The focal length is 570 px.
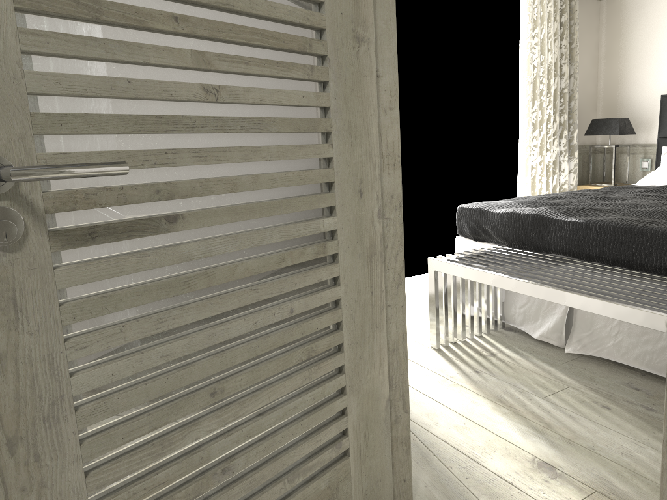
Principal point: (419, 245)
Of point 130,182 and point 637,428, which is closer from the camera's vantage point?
point 130,182

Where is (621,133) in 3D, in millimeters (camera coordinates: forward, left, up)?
(5732, -2045, 1135)

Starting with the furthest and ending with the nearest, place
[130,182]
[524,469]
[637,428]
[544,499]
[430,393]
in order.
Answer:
[430,393], [637,428], [524,469], [544,499], [130,182]

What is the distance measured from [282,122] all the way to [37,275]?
24.7 inches

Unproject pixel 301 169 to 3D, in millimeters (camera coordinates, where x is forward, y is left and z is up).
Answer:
(1465, 303, 196)

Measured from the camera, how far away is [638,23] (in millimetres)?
5894

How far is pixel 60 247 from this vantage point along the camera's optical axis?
3.21 ft

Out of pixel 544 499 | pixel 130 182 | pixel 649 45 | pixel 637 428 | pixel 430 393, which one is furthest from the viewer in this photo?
pixel 649 45

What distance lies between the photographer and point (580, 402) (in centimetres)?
273

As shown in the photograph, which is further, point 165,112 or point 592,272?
point 592,272

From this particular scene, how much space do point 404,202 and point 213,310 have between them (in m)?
3.94

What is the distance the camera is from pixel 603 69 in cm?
630

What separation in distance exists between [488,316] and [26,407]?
2964mm

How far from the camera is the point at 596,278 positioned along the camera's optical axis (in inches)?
111

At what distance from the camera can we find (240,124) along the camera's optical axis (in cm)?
127

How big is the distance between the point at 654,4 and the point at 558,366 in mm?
4339

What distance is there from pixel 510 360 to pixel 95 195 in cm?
260

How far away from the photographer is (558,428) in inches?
98.1

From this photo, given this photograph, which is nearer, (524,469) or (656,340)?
(524,469)

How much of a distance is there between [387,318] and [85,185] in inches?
39.7

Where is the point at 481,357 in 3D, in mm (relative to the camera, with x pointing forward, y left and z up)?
(3308, -361, -651)

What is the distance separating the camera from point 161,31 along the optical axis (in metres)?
1.12

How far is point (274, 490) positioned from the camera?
4.75ft
